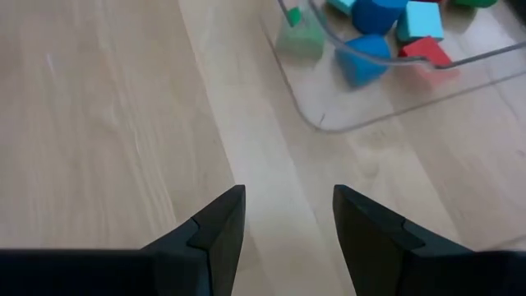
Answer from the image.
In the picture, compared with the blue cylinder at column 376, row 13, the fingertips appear lower.
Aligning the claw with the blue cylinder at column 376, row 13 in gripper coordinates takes 8 centimeters to the right and 8 centimeters up.
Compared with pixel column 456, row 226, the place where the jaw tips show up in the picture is higher.
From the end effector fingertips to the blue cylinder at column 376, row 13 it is 19 centimeters.
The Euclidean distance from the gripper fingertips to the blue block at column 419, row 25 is 20 centimeters.
